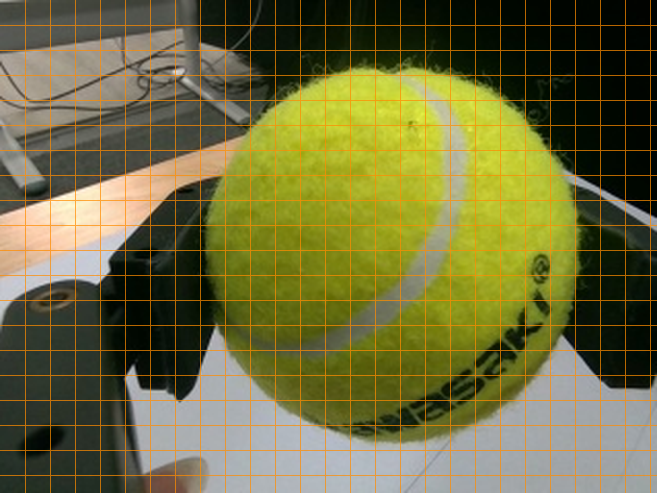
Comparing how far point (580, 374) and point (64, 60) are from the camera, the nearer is point (580, 374).
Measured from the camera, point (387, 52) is 4.8 ft away.
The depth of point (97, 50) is 7.2 ft.
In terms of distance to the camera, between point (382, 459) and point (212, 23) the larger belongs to point (212, 23).
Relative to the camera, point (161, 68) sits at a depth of 7.0 ft.
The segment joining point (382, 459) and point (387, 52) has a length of 4.7 ft.
